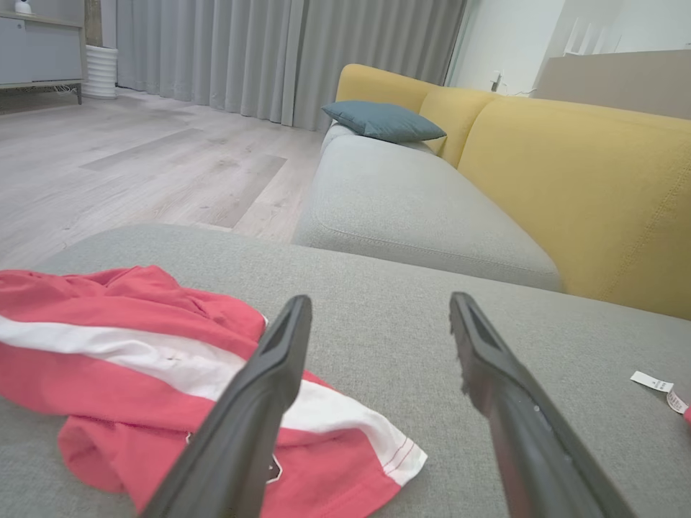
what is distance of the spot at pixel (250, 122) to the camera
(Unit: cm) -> 330.5 centimetres.
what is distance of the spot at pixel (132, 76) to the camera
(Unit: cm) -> 349.4 centimetres.
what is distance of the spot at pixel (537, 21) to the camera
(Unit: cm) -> 174.7 centimetres.
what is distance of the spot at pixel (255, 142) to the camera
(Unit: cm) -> 261.2 centimetres.
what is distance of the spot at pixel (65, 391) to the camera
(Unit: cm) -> 19.1 centimetres.
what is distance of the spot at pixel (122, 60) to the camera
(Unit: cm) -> 343.1 centimetres.
